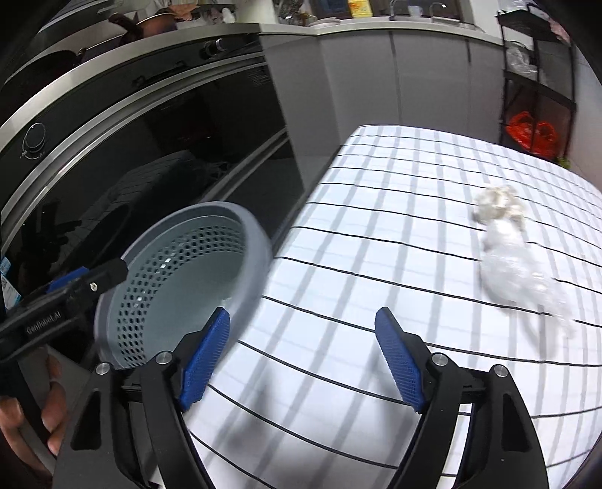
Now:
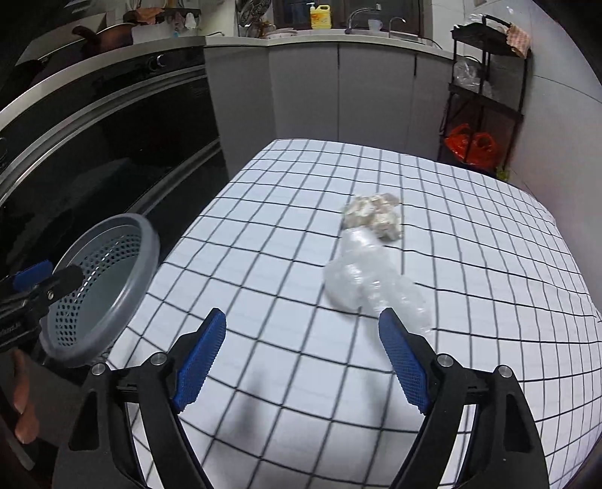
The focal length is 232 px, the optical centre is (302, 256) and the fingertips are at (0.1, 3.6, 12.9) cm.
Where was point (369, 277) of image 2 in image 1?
[528, 270]
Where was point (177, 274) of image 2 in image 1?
[305, 272]
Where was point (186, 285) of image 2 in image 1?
[322, 285]
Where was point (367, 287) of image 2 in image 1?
[530, 280]
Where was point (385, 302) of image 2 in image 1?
[548, 296]
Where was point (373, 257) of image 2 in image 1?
[524, 250]
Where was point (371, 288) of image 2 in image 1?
[534, 281]
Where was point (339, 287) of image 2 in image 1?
[504, 280]
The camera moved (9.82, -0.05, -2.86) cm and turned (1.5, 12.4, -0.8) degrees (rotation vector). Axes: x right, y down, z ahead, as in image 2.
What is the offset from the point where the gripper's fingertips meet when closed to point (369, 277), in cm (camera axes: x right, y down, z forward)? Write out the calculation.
Same point in image 1: (528, 270)
Lens distortion: too large to triangulate
Depth ≈ 18.5 cm
Right of the camera ≈ 5.6 cm
Down from the camera ≈ 1.7 cm
From the fingertips = (right, down, depth) - fingertips = (5.6, 1.7, 18.5) - (0.1, 3.6, 12.9) = (5.5, -1.9, 5.6) cm
Between the fingers? no
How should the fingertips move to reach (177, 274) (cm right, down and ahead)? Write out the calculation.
Same point in image 1: (305, 272)
Lens distortion: too large to triangulate
Depth ≈ 23.8 cm
Right of the camera ≈ -14.4 cm
Down from the camera ≈ 2.1 cm
From the fingertips = (right, down, depth) - fingertips = (-14.4, 2.1, 23.8) - (0.1, 3.6, 12.9) = (-14.5, -1.5, 10.9) cm
Between the fingers? no
